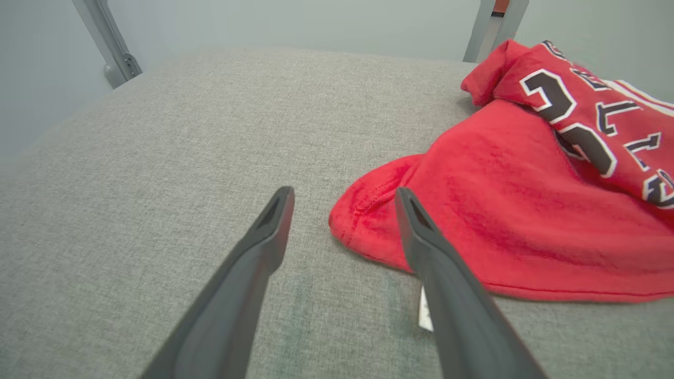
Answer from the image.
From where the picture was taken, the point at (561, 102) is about 0.171 m away.
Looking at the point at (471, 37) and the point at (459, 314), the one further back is the point at (471, 37).
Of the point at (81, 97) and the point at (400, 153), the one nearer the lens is the point at (400, 153).
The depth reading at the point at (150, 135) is 0.228 m.
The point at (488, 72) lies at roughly 0.212 m from the camera.
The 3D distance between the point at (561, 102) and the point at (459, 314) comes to 0.188 m.
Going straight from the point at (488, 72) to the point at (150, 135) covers 0.301 m.
